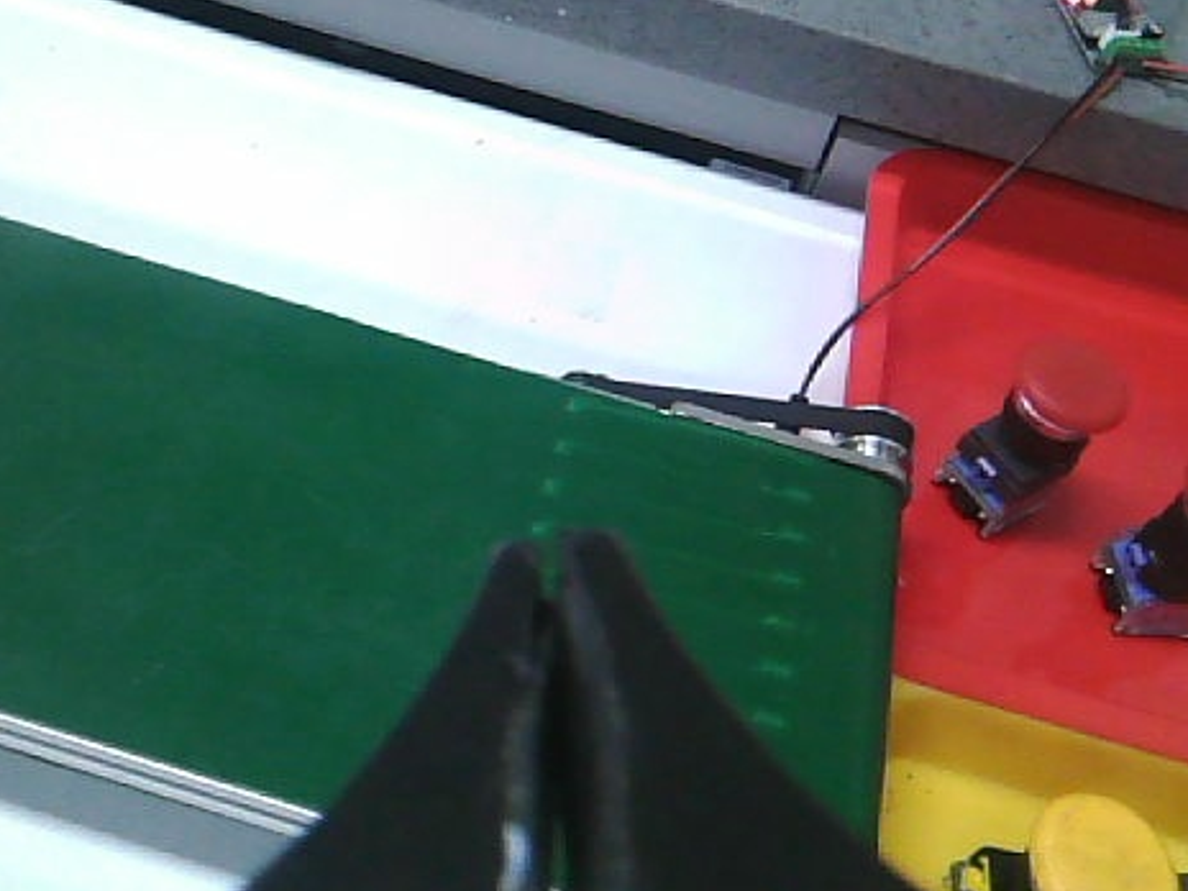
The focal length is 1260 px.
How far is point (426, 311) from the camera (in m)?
0.51
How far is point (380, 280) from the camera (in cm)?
51.4
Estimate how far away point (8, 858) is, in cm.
35.7
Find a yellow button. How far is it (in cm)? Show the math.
Pixel: (1102, 871)
Endpoints: (1030, 865), (1171, 865)
Size in the image = 1171 - 1030 = 141 px
Actual size ~ 3.6 cm
Depth = focal length * actual size / size in the image = 1260 * 3.6 / 141 = 32.2 cm
